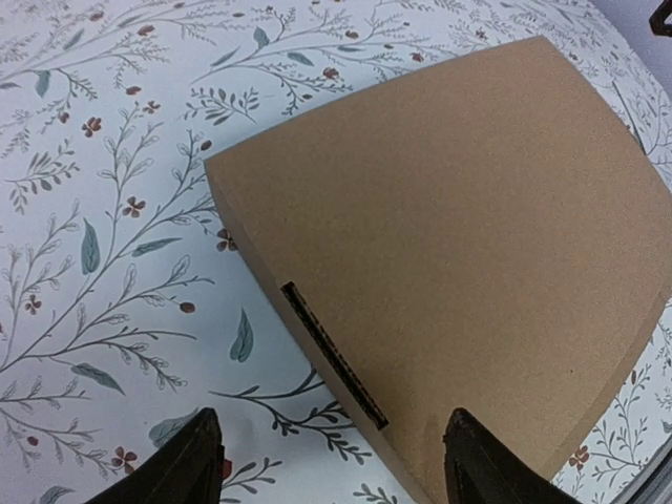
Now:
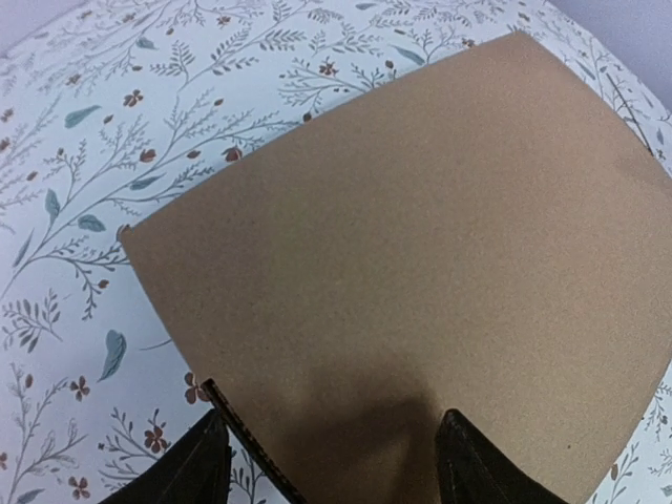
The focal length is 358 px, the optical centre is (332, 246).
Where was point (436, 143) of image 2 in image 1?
[566, 82]
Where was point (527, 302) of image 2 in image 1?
[609, 171]
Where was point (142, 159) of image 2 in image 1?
[347, 35]
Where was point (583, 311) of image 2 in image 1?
[637, 195]
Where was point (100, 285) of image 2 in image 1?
[304, 96]
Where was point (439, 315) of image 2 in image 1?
[569, 151]
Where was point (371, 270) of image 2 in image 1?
[537, 116]
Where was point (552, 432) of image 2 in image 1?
[623, 243]
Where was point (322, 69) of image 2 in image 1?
[478, 33]
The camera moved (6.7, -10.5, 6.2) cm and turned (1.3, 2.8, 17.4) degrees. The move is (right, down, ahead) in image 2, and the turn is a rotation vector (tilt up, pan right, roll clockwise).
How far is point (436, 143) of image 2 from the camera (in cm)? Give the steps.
Same point in image 1: (566, 82)
Lens distortion: too large to triangulate
Estimated depth ≈ 13.5 cm
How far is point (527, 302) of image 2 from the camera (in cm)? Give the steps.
Same point in image 1: (609, 171)
Lens distortion: too large to triangulate
Estimated depth ≈ 11.0 cm
